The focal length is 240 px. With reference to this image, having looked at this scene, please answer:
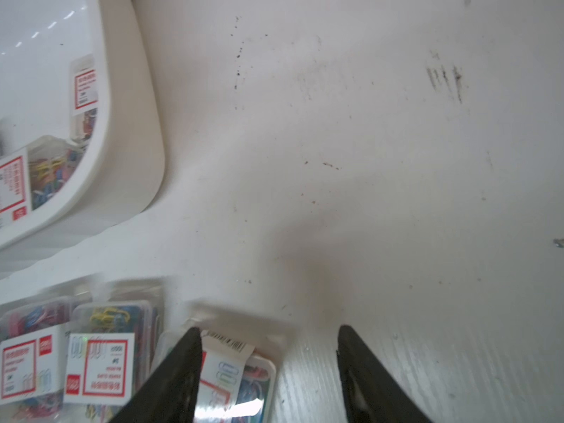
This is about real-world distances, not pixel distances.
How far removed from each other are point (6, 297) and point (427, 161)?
0.33 metres

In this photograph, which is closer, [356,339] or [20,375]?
[356,339]

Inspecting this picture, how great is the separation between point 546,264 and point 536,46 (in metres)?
0.13

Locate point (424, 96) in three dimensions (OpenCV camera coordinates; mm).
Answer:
(93, -71, 161)

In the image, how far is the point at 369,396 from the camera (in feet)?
0.24

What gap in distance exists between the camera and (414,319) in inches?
5.43

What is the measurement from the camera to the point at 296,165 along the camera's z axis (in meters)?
0.16

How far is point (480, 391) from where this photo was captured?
0.13m

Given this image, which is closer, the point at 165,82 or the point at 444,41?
the point at 444,41

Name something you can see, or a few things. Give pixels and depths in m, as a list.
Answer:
- storage box [129, 147]: 0.134 m

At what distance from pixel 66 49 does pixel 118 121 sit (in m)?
0.18

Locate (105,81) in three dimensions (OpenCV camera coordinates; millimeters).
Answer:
(-94, -64, 118)

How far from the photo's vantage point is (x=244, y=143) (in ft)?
0.57

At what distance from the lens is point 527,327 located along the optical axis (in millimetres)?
130

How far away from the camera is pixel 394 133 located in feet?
0.52

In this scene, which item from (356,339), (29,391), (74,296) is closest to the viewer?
(356,339)

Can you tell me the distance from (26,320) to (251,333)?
15.0 cm

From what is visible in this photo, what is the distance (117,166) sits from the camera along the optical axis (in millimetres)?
127
